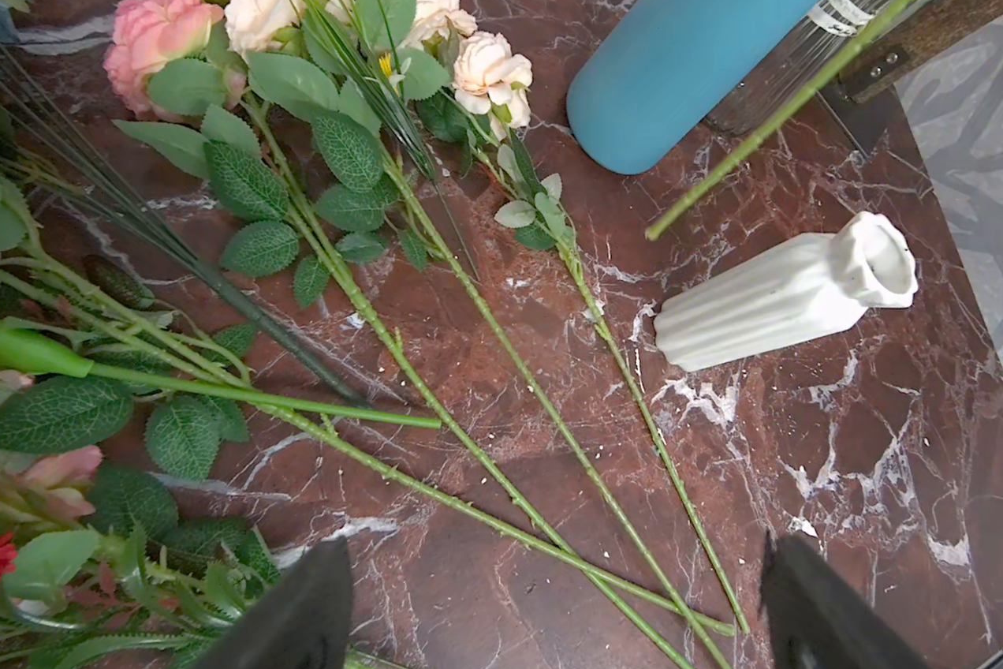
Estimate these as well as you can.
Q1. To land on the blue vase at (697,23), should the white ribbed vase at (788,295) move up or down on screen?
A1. Up.

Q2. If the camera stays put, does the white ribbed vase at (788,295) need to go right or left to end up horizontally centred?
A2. Left.

